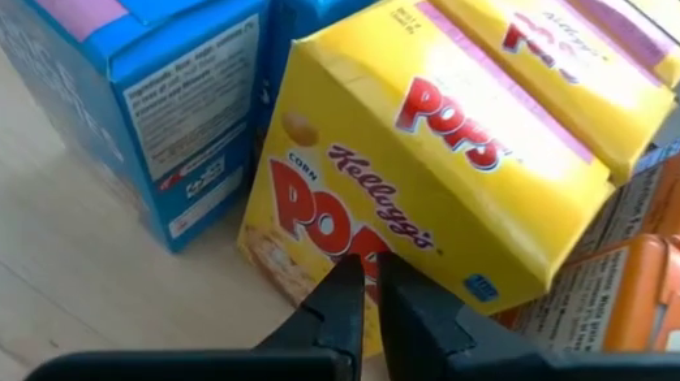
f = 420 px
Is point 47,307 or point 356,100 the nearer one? point 356,100
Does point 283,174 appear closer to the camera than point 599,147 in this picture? no
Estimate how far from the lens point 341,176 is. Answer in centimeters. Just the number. 10.3
